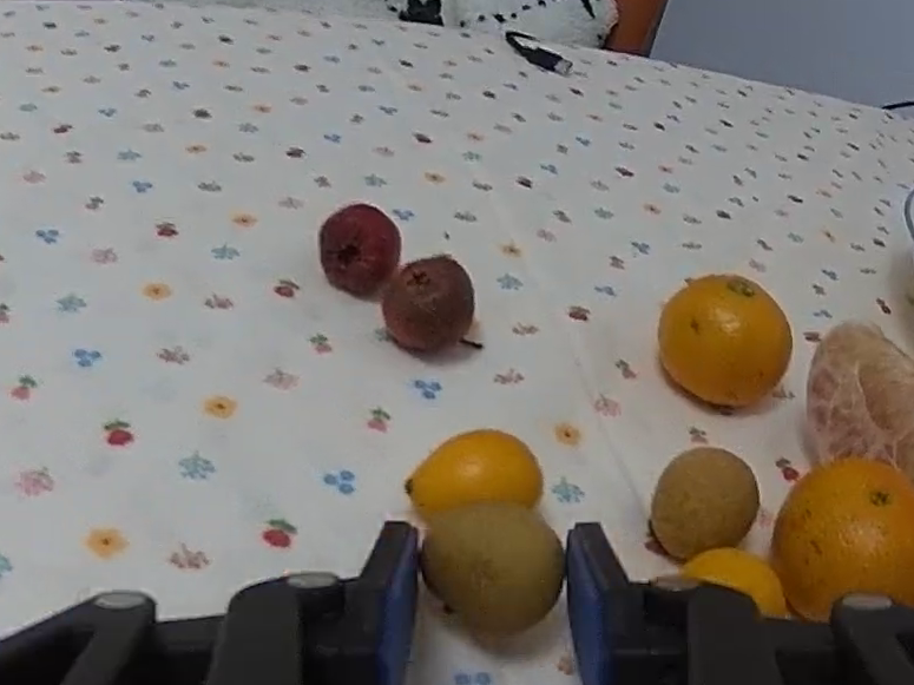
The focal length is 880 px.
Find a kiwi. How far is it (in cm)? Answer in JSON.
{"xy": [491, 557], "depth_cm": 15.9}
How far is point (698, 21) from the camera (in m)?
1.727
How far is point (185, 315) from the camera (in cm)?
23.2
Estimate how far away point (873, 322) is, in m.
0.327
